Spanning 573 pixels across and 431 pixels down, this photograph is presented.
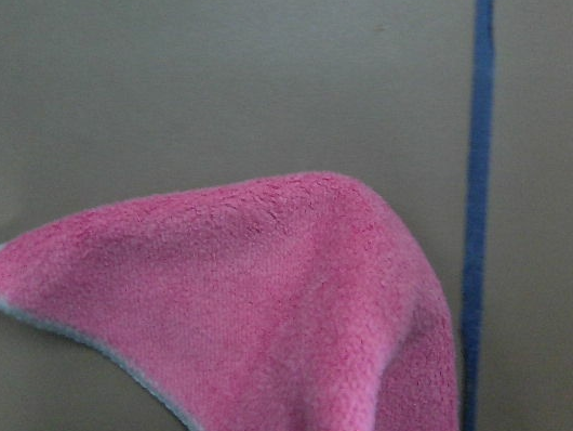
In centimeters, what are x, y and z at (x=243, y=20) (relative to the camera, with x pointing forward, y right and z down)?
(19.9, -1.7, -7.8)

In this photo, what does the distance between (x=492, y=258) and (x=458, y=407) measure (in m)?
0.067

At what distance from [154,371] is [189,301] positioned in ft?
0.104

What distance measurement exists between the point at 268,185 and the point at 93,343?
95 millimetres

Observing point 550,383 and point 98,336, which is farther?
point 550,383

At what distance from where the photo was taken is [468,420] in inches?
8.78

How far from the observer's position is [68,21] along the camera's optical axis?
0.633 ft

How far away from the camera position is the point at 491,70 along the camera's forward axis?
211 mm

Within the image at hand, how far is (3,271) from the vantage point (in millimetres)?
192

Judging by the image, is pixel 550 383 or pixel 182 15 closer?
pixel 182 15

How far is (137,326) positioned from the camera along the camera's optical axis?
0.654 ft

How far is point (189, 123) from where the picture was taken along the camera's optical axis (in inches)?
7.90

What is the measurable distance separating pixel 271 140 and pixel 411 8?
0.080 meters

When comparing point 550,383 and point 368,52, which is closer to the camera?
point 368,52

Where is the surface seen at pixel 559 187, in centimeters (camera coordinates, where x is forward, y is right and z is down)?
(21.8, 12.0, -1.2)

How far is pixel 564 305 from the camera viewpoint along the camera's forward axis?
22.3 cm

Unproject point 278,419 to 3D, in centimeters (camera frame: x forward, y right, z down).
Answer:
(19.1, -0.3, 7.7)

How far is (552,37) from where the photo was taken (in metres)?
0.212

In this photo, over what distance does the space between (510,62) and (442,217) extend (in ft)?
0.236

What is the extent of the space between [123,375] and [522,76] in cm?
20.9

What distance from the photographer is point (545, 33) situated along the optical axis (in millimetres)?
211
